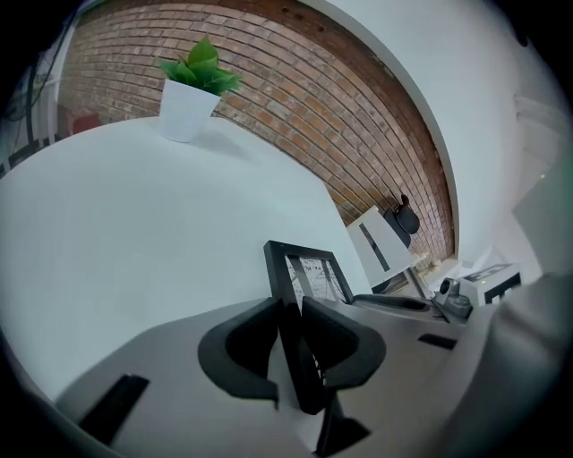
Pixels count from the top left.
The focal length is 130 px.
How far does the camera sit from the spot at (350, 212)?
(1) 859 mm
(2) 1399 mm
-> 1
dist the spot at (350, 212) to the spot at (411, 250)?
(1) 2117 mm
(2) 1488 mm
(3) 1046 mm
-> 3
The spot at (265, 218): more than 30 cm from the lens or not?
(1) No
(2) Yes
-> 1
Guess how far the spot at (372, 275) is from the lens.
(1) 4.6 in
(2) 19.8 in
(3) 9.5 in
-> 2
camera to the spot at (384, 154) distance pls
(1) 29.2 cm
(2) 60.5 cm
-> 2
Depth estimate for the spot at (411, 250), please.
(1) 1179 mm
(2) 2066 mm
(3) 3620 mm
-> 1
